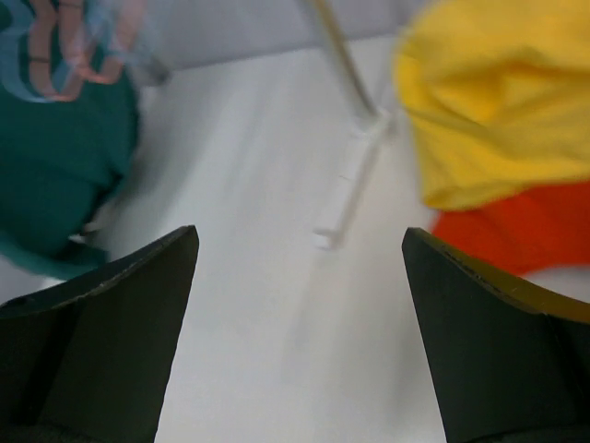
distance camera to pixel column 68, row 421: 7.1 centimeters.
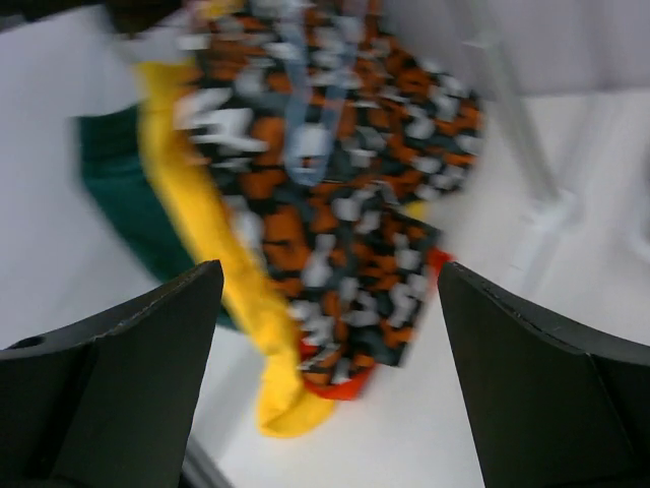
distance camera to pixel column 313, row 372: 44.3 centimeters.
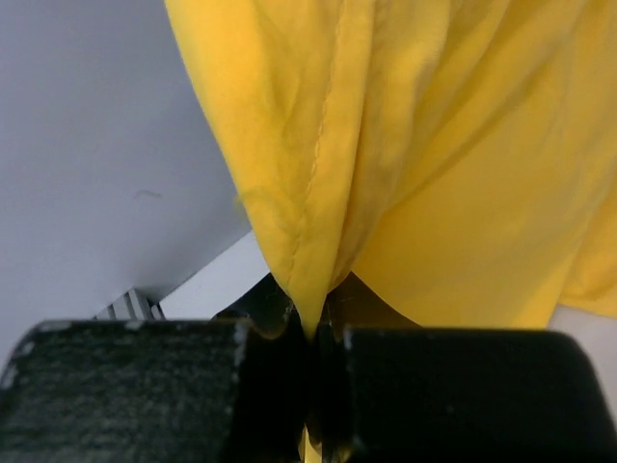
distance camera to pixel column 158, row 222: 51.6 centimeters.
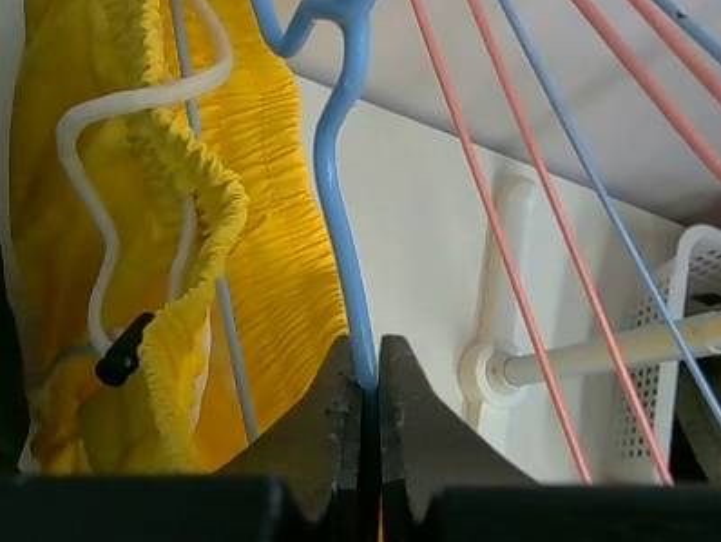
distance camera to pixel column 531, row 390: 63.2 centimeters.
